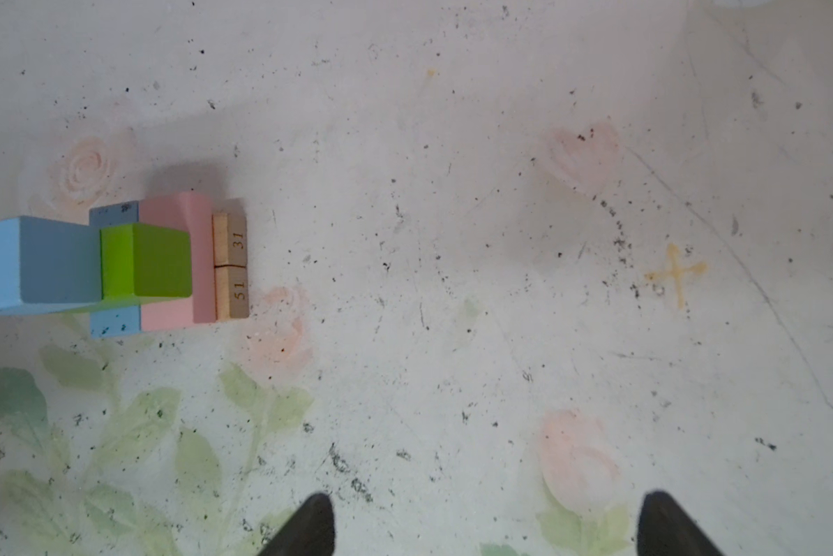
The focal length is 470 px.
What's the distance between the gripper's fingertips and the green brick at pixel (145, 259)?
7.1 inches.
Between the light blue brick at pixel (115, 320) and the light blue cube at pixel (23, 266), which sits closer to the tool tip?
The light blue cube.
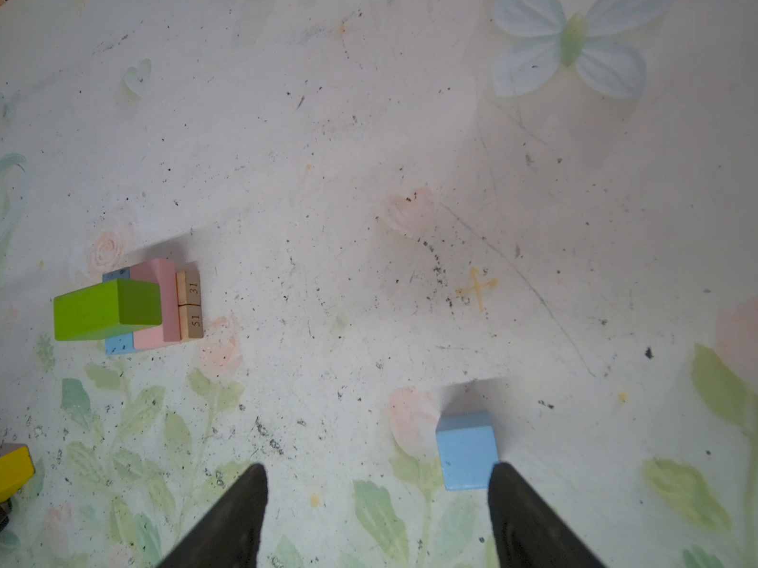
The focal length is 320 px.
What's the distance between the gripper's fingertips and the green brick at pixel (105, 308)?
8.4 inches.
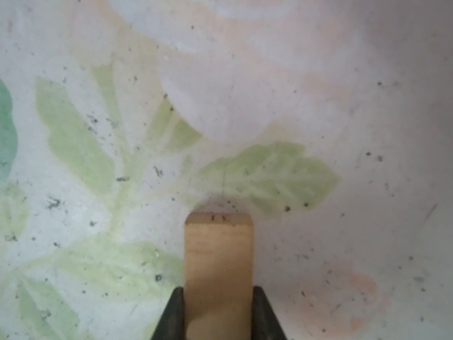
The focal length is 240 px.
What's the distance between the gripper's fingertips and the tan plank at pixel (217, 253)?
1.0 inches.
